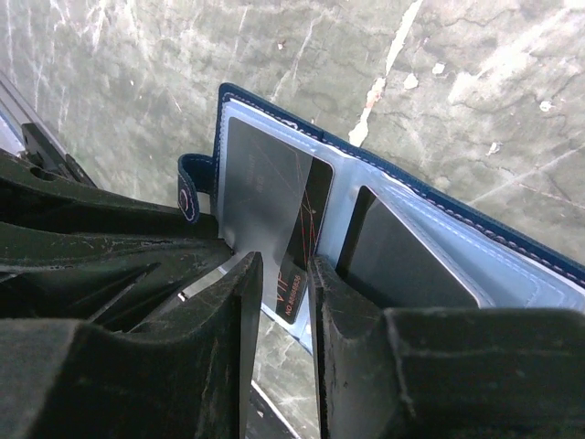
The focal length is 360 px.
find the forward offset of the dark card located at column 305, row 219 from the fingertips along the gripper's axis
0.008 metres.
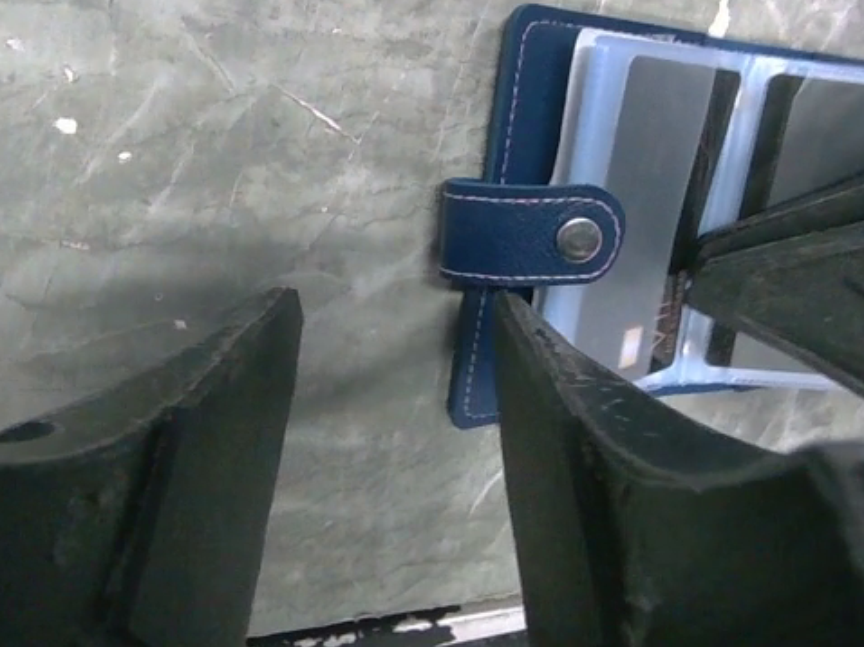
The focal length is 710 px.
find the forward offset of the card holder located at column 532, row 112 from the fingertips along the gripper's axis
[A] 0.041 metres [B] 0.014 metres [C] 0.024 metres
A
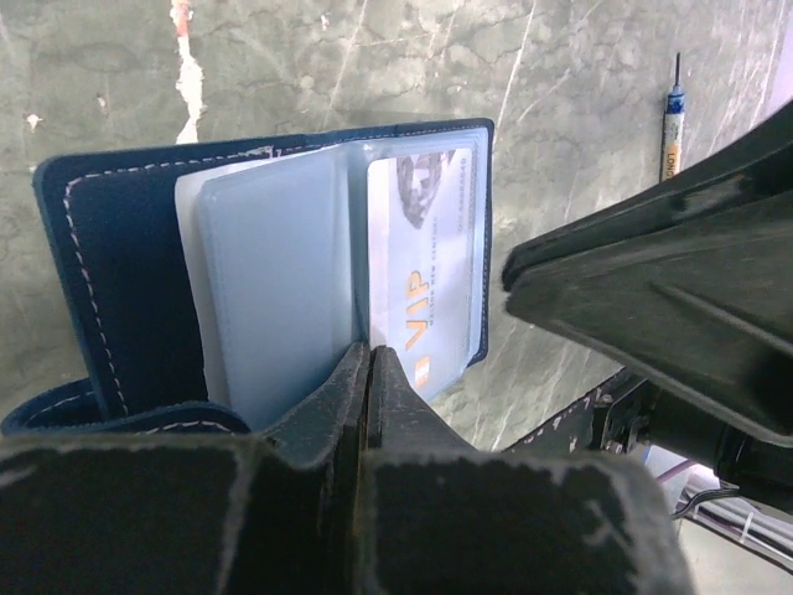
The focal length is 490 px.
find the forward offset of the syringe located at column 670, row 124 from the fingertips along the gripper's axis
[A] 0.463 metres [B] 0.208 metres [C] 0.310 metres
B
